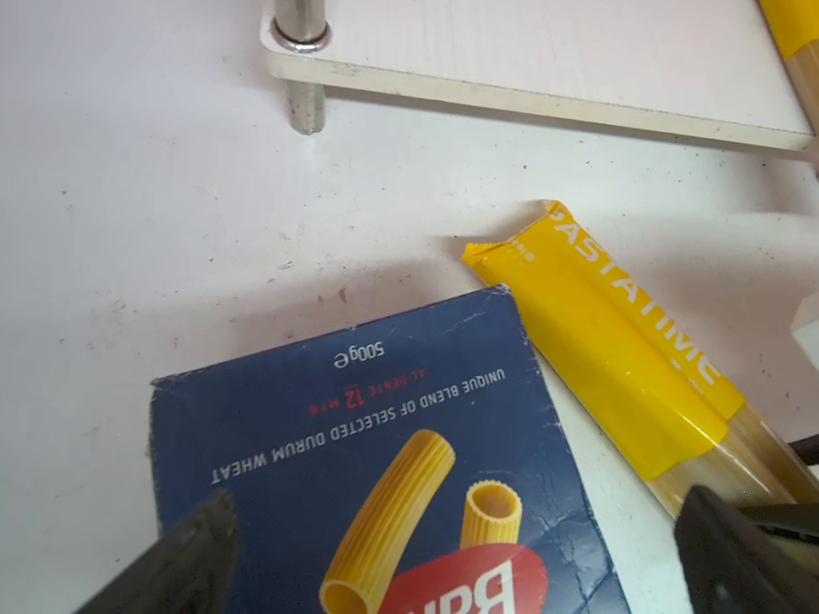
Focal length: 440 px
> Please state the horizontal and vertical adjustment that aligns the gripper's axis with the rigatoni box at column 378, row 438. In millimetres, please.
left 27 millimetres, then down 37 millimetres
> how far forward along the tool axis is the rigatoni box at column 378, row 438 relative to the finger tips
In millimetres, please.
roughly 56 millimetres
